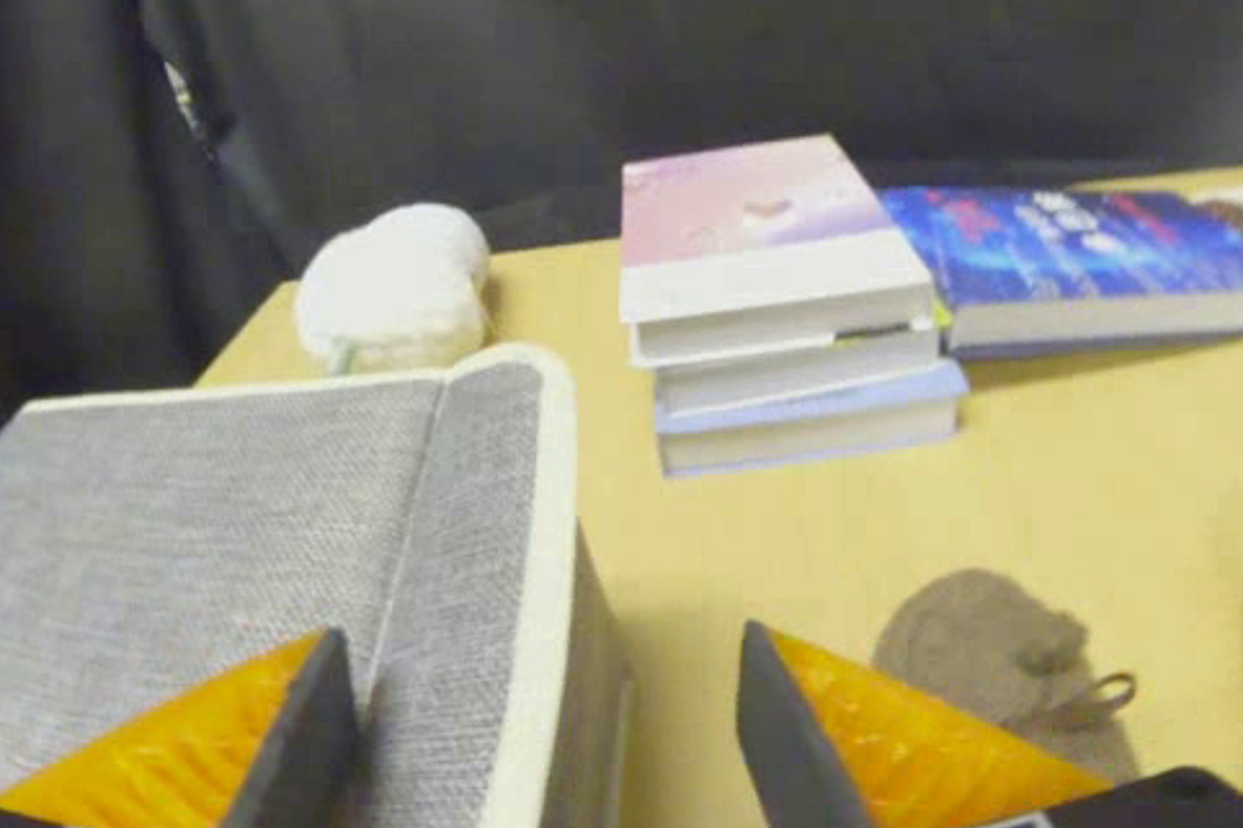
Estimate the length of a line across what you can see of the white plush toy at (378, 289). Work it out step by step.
Real size ≈ 12.6 cm
Edges: (298, 297), (483, 279)
Size in pixels = √((483 − 298)² + (297 − 279)²) = 186 px
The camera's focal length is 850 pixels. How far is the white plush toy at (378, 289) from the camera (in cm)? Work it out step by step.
Depth = focal length × real size ÷ size in pixels = 850 × 12.6 ÷ 186 = 57.6 cm
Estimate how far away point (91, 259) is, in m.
0.69
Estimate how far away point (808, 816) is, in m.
0.09
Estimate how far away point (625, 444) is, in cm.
49.4
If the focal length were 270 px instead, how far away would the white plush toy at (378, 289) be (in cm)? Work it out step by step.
Depth = focal length × real size ÷ size in pixels = 270 × 12.6 ÷ 186 = 18.3 cm
